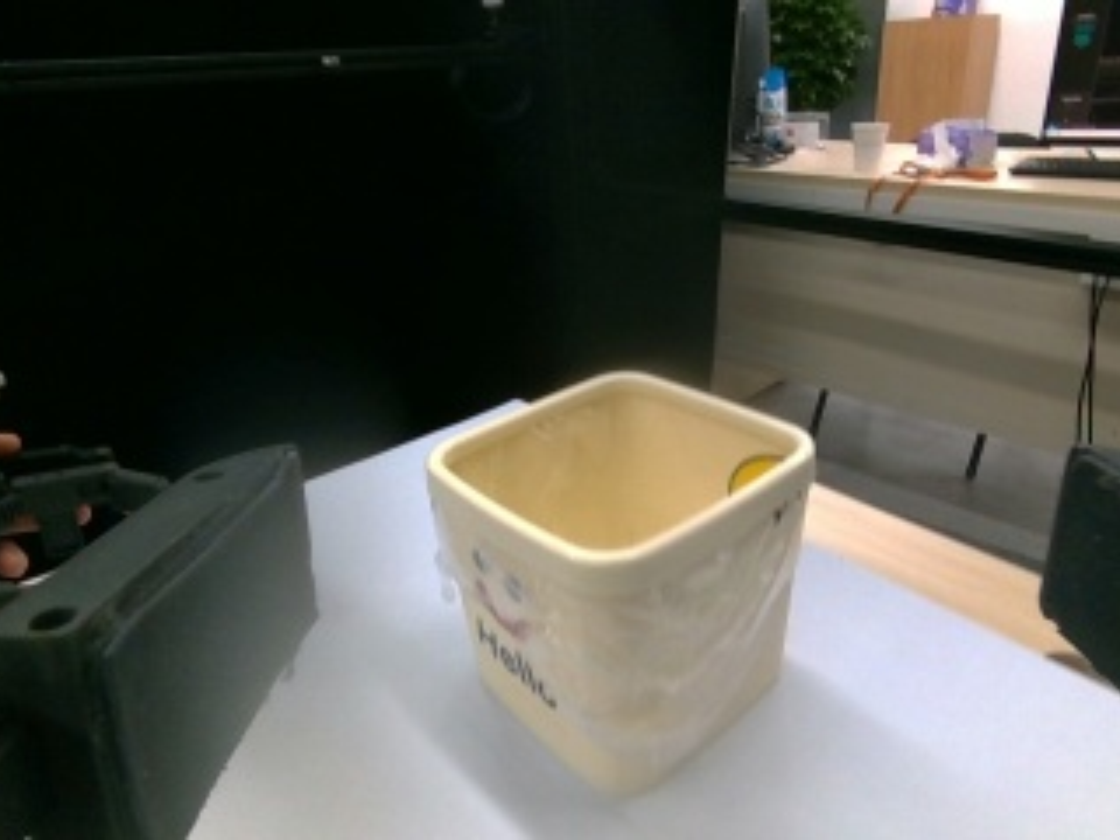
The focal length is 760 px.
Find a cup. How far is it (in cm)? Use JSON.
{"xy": [869, 131], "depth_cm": 166.7}
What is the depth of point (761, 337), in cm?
196.5
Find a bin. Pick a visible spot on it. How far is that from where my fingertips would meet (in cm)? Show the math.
Where the fingertips would meet: at (664, 463), depth: about 11.2 cm
Bin: at (617, 498), depth: about 50.4 cm
Ahead = object depth - fingertip depth = 50.4 - 11.2 = 39.2 cm
Right of the fingertips: about 0.0 cm
Down from the fingertips: about 4.6 cm
Distance = sqrt(ahead^2 + right^2 + down^2) = sqrt(39.2^2 + 0.0^2 + 4.6^2) = 39.5 cm
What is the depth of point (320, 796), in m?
0.380
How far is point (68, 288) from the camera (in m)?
0.832
